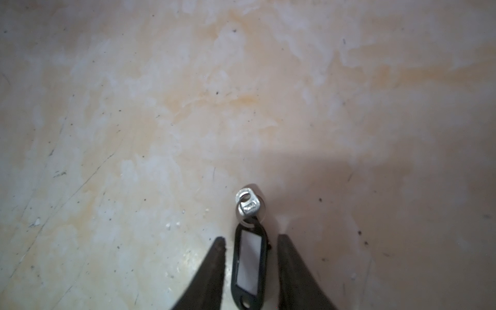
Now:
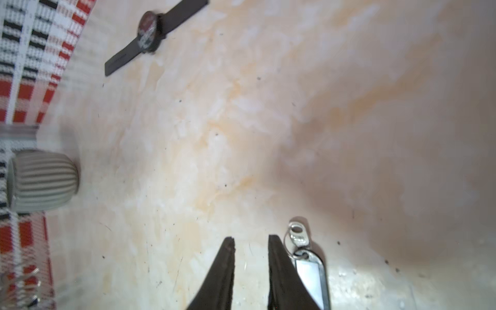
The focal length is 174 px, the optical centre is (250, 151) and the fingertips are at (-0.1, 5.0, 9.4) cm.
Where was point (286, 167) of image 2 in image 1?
[302, 102]
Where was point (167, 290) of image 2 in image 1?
[69, 185]
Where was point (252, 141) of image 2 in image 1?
[276, 59]
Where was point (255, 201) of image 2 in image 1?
[247, 124]
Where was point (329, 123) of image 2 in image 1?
[372, 78]
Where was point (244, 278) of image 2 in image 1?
[189, 202]
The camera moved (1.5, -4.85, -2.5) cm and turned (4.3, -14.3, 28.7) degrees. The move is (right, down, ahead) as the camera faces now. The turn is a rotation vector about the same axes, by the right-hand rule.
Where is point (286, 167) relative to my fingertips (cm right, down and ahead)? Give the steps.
Same point in image 1: (302, 102)
Lens distortion: small
With the camera's turn undone = (302, 102) rotated by (-4.3, 14.3, -28.7) degrees = (320, 80)
Disparity in y = 80 - 167 = -87 px
Pixels from centre = 80 - 151 = -71 px
Depth = (focal length * move down - pixels from centre * move ahead) / disparity = (174 * (-4.85) - (-71) * (-2.5)) / (-87) = (-843.9 - 177.5) / (-87) = -1021.4 / (-87) = 11.7 cm
Right of the camera = (x - centre x) * depth / focal length = (286 - 250) * 11.7 / 174 = 2.4 cm
Down from the camera = (y - centre y) * depth / focal length = (167 - 151) * 11.7 / 174 = 1.1 cm
From the fingertips = (right, down, depth) - fingertips = (2.4, 1.1, 11.7) - (-0.1, 5.0, 9.4) = (2.5, -3.9, 2.3) cm
Would closing now pinch that exact spot? no
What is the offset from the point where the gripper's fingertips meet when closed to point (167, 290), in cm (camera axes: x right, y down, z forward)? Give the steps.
Same point in image 1: (69, 185)
Lens distortion: small, but non-square pixels can throw off triangulation
Depth ~ 19.8 cm
Right of the camera ~ -9.6 cm
Down from the camera ~ 14.9 cm
From the fingertips = (right, down, depth) - fingertips = (-9.6, 14.9, 19.8) - (-0.1, 5.0, 9.4) = (-9.5, 9.9, 10.4) cm
Would closing now pinch that exact spot? no
